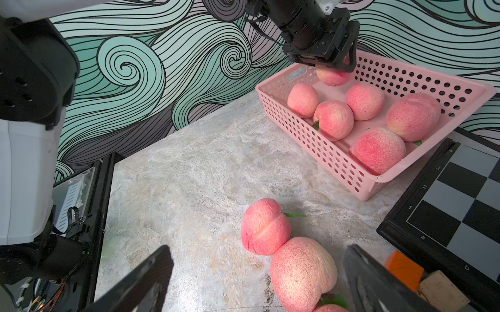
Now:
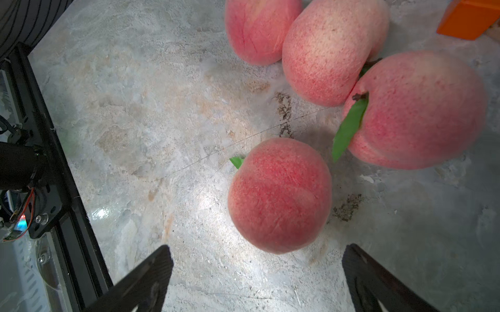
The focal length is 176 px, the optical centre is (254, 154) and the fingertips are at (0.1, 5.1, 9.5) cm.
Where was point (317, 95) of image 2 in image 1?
[286, 309]
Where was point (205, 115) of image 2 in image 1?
[212, 270]
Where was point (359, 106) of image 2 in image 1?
out of view
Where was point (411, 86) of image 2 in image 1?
out of view
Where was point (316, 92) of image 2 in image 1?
[286, 308]
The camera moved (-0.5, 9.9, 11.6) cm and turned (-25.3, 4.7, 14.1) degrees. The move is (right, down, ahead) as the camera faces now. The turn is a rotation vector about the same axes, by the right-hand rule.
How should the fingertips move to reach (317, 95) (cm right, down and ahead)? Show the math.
In image 1: (286, 309)
Lens distortion: small, but non-square pixels can throw off triangulation
Estimated depth: about 14.1 cm
Right of the camera: about 5.1 cm
Down from the camera: about -4.5 cm
Offset = (right, down, depth) - fingertips = (5.1, -4.5, 14.1) - (0.1, 5.1, 9.5) = (5.0, -9.6, 4.6) cm
Between the fingers? no
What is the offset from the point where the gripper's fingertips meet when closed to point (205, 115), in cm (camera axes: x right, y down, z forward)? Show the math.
In image 1: (212, 270)
Lens distortion: small, but non-square pixels can throw off triangulation
Estimated depth: about 21.3 cm
Right of the camera: about -5.9 cm
Down from the camera: about -4.4 cm
Offset = (right, down, depth) - fingertips = (-5.9, -4.4, 21.3) - (0.1, 5.1, 9.5) = (-6.0, -9.5, 11.8) cm
Between the fingers? no
